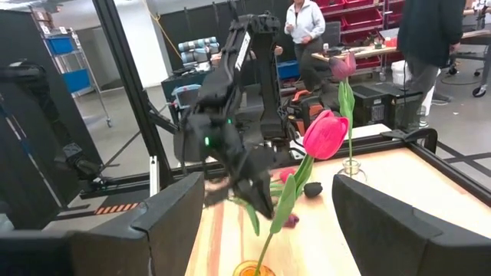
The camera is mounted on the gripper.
how much left or right till im lined up with the green leaf at [288, 196]
A) right by 0.03 meters B) left by 0.03 meters
A)
Operator check: the red tulip at [326, 133] left or right of TCP?
A) right B) left
A)
Along the approach direction, how far is the green leaf at [288, 196] past the fingertips?
A) 0.19 meters B) 0.12 meters
B)
Up or down, in the image from the gripper's camera, to point the fingers at the green leaf at [288, 196]?
A) down B) up
A)
How far past the fingertips, in the pointing direction, is the red tulip at [326, 133]?
A) 0.11 meters B) 0.44 meters C) 0.22 meters
A)
